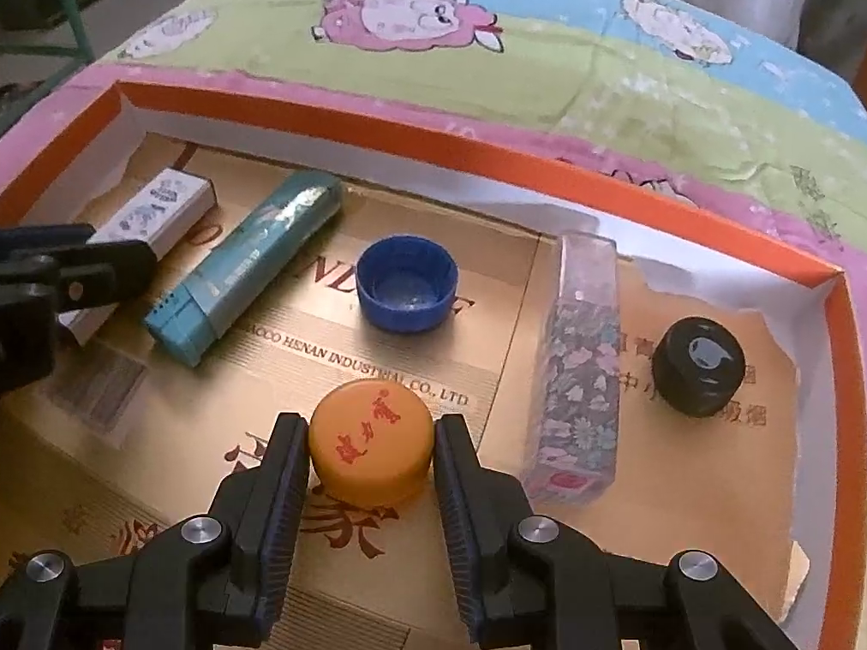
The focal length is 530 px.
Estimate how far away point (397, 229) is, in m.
0.182
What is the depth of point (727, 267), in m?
0.151
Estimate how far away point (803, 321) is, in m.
0.140
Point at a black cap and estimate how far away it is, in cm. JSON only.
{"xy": [697, 353], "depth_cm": 13.4}
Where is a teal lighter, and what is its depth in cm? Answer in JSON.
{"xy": [248, 266], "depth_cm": 15.8}
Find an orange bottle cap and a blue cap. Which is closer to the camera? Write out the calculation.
Orange bottle cap: at (372, 443), depth: about 11.5 cm
Blue cap: at (410, 280), depth: about 16.3 cm
Depths: 11.5 < 16.3
Closer: orange bottle cap
